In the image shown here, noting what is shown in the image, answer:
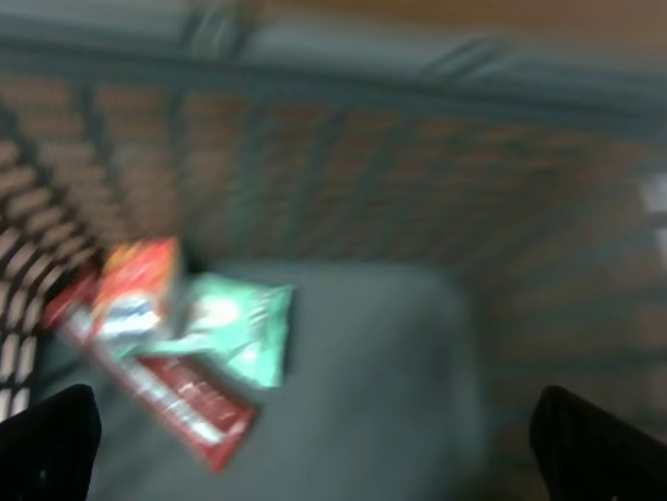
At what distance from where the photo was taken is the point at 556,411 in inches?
3.49

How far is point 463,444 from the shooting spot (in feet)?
1.225

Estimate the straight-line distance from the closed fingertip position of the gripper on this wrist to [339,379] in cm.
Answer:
28.0

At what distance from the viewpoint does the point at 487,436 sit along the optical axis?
37.8 cm

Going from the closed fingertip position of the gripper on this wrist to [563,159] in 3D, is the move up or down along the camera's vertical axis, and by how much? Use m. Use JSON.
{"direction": "up", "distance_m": 0.085}

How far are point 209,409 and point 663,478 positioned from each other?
1.030ft

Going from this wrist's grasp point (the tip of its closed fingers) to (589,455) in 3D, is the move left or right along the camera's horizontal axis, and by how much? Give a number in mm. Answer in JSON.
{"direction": "right", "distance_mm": 49}

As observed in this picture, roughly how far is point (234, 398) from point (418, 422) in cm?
15.1

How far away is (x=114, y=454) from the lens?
314 millimetres

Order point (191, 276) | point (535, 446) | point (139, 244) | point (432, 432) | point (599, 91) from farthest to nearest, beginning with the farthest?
point (432, 432) > point (191, 276) > point (139, 244) > point (599, 91) > point (535, 446)

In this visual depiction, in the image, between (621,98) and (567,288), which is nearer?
(621,98)

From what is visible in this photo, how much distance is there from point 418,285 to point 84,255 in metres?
0.271

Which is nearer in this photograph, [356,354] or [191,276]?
[191,276]

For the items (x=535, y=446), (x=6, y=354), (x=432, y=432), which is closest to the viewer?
(x=535, y=446)

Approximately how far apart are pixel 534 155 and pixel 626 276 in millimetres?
96

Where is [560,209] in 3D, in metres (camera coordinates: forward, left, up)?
(0.310, -0.153, 0.028)

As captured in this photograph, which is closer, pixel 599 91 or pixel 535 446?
pixel 535 446

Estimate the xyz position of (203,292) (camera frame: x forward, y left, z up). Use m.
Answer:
(0.346, 0.101, -0.033)

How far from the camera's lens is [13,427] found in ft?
0.229

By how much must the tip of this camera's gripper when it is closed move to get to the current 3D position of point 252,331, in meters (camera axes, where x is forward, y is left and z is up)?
(0.252, 0.058, -0.029)

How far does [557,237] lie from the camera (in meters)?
0.323

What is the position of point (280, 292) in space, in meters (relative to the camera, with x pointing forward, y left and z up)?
(0.369, 0.044, -0.035)

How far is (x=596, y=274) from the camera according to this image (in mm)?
295

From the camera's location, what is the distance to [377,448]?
35.7 centimetres

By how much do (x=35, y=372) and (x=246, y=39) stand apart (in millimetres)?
281

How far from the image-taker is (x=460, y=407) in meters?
0.381

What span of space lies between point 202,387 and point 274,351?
6.0cm
